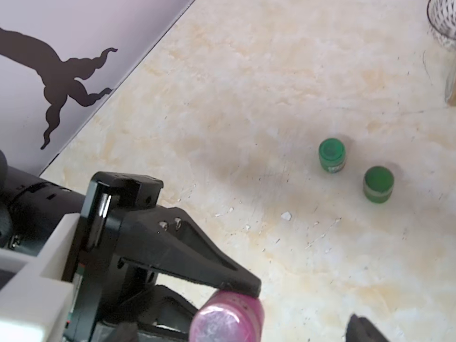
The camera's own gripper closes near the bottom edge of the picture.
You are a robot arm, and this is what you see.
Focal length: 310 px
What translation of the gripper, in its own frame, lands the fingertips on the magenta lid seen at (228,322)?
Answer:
0.3 in left; 1.6 in down; 1.4 in forward
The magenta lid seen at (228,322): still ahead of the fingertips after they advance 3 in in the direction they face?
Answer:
No
